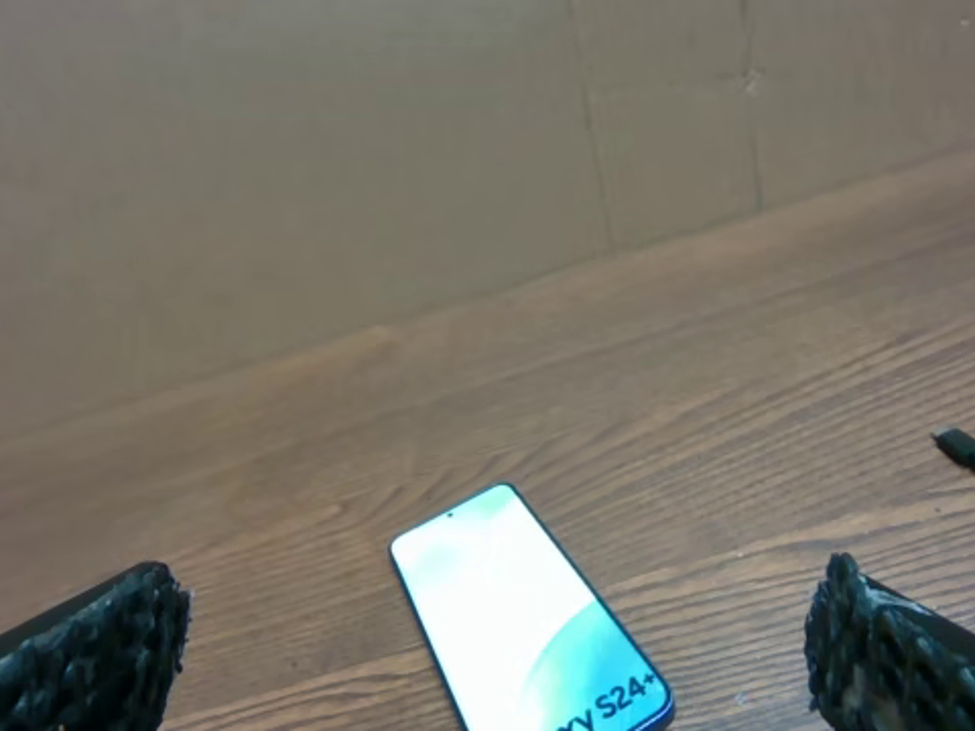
The gripper tips — how far from the phone at (527, 612)? I need it in cm. Reply in plain English.
My estimate: 20.8 cm.
